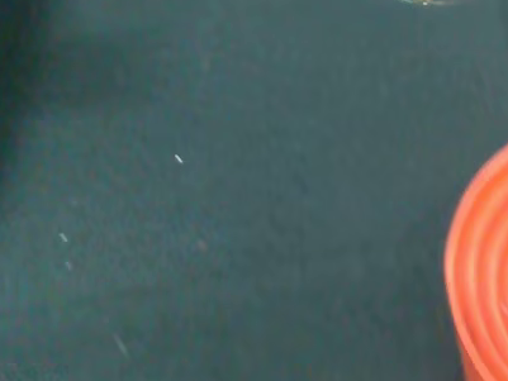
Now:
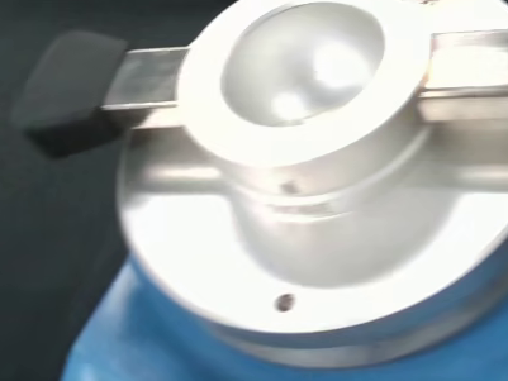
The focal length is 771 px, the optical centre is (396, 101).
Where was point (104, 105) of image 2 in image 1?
out of view
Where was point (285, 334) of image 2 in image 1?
out of view
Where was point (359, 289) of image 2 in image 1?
out of view
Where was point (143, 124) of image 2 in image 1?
out of view
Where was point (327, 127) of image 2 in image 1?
out of view
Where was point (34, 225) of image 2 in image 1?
out of view
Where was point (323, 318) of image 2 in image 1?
out of view
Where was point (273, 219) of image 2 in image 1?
out of view
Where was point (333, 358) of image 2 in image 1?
out of view
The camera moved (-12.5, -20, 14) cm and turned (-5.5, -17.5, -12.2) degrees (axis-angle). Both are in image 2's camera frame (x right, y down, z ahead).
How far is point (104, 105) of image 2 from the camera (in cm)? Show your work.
Same point in image 1: out of view, so can't triangulate
Depth by eye ~ 24.2 cm
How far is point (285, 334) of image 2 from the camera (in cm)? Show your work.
Same point in image 1: out of view, so can't triangulate
Depth by eye ~ 20.4 cm
